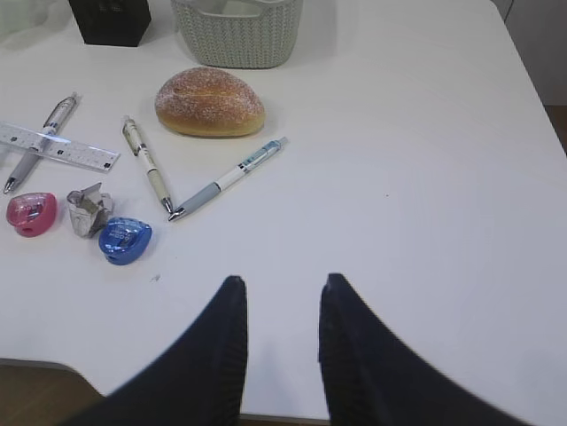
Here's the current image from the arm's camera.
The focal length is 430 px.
Ignoring left-right and up-down, how far ahead of the fingers along the gripper's axis is the bread at (209, 100)? Measure in cm. No need to be exact. Reply in plain English.
32 cm forward.

hmm, the bread at (209, 100)... left of my hand or right? Reply in plain English.
It's left for the bread at (209, 100).

